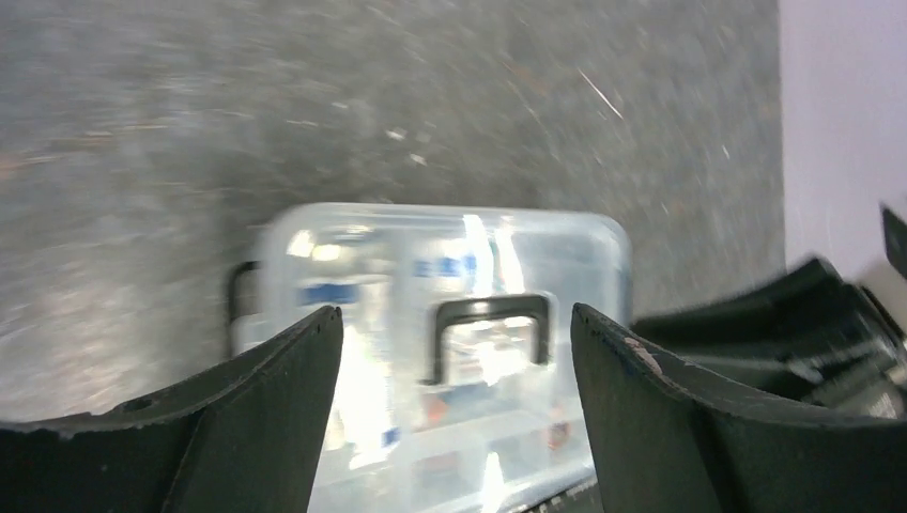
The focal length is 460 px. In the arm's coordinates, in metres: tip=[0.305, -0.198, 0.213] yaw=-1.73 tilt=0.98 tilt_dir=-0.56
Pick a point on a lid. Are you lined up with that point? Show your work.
Lid: pixel (455, 282)
Going straight down, the gripper lands at: (376, 297)
Error right in the image ≈ 0.042 m
Error up in the image ≈ 0.006 m
Image right, in the arm's axes = (cos(yaw), sin(yaw)) = (cos(-1.73), sin(-1.73)) = (-0.159, -0.987)
Image up, in the arm's axes = (-sin(yaw), cos(yaw)) = (0.987, -0.159)
Move = error right × image right + error up × image up = 0.042 × (-0.159, -0.987) + 0.006 × (0.987, -0.159) = (-0.001, -0.042) m
Target = tip + move = (0.305, -0.198) + (-0.001, -0.042) = (0.304, -0.240) m
Length of the move = √((-0.001)² + (-0.042)²) = 0.042 m
Lined up (within 0.02 m)? 0.042 ≥ 0.02, so no
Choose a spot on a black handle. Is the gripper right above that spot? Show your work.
Black handle: pixel (521, 305)
Going straight down, the gripper lands at: (376, 297)
Error right in the image ≈ 0.082 m
Error up in the image ≈ -0.008 m
Image right, in the arm's axes = (cos(yaw), sin(yaw)) = (cos(-1.73), sin(-1.73)) = (-0.159, -0.987)
Image up, in the arm's axes = (-sin(yaw), cos(yaw)) = (0.987, -0.159)
Move = error right × image right + error up × image up = 0.082 × (-0.159, -0.987) + (-0.008) × (0.987, -0.159) = (-0.021, -0.080) m
Target = tip + move = (0.305, -0.198) + (-0.021, -0.080) = (0.284, -0.278) m
Length of the move = √((-0.021)² + (-0.080)²) = 0.083 m
Lined up (within 0.02 m)? 0.083 ≥ 0.02, so no
